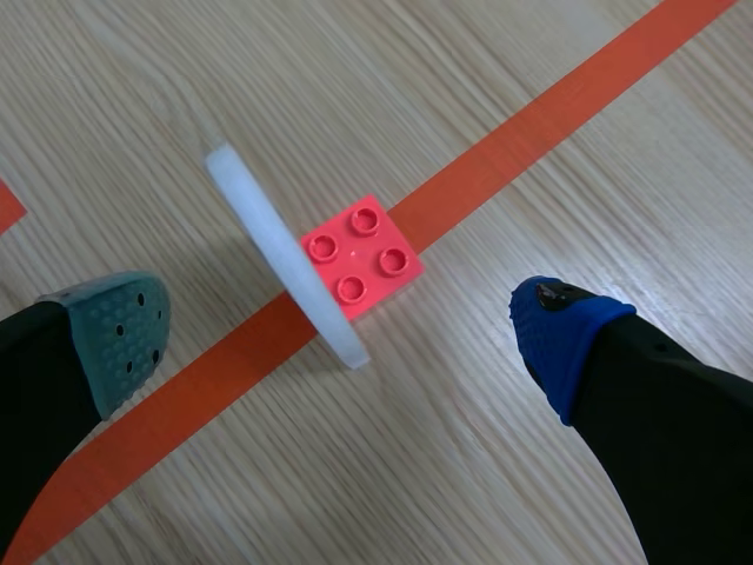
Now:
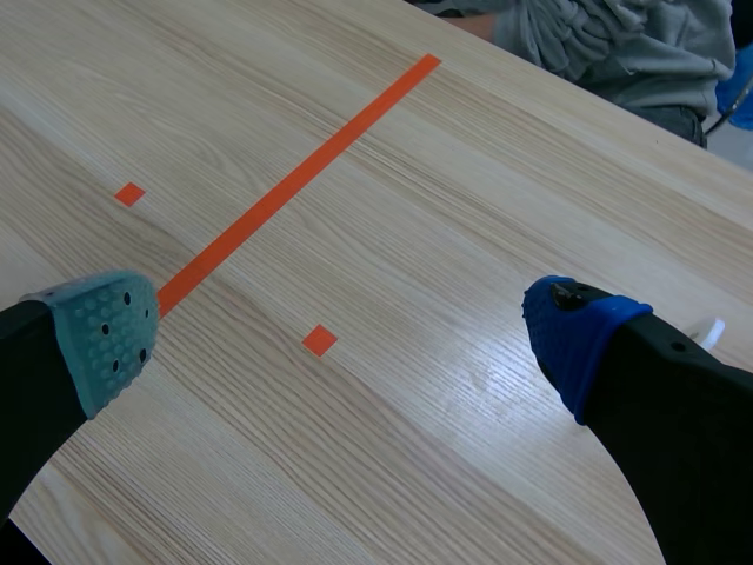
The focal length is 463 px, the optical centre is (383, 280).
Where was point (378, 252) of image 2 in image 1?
[537, 506]
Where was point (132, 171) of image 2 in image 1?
[6, 145]
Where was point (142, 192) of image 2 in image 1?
[19, 212]
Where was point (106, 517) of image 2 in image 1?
out of view
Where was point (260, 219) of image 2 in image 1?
[274, 349]
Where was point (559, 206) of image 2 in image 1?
out of view
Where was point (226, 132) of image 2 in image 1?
[237, 75]
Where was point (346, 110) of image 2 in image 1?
[531, 64]
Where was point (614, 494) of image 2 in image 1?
out of view
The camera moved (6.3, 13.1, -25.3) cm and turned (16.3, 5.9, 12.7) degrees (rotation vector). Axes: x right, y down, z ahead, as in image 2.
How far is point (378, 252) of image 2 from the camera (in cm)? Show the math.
Match in image 1: (537, 506)
Lens distortion: small
With the camera's turn undone = (537, 506) rotated by (-16.3, -5.9, -12.7) degrees = (578, 642)
Disparity in y = 642 − 252 = 390 px
Pixels from centre = 642 − 280 = 362 px
Depth = (focal length × move down − pixels from centre × move ahead) / disparity = (463 × 13.1 − 362 × (-25.3)) / 390 = (6065.3 − (-9158.6)) / 390 = 15223.9 / 390 = 39.0 cm
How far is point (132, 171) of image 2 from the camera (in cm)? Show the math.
Match in image 1: (6, 145)
Lens distortion: too large to triangulate
Depth by eye ≈ 41.5 cm
